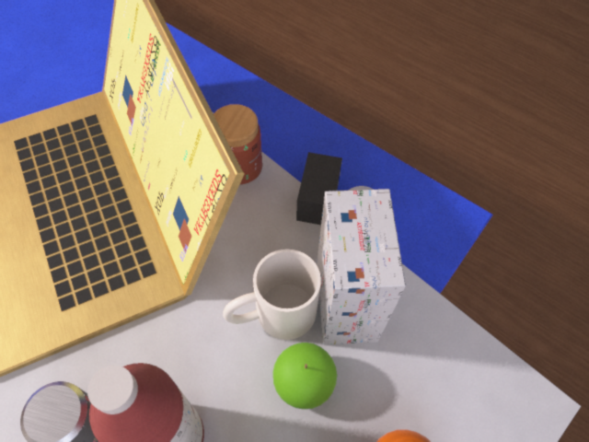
Measure the straight-line distance from the box at [358, 265] to the bottle at [141, 406]. In cm, please. Answer in JSON. Answer: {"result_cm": 20.9}
Estimate the camera's range to the box at [358, 265]. In cm, please. Answer in JSON. Answer: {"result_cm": 47.5}
Tell me the distance from the viewpoint to the block at [316, 185]. In cm, please. Answer in JSON. Answer: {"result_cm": 65.1}
Let me know the depth of pixel [61, 5]. In cm, please. Answer in JSON. Answer: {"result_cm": 87.7}
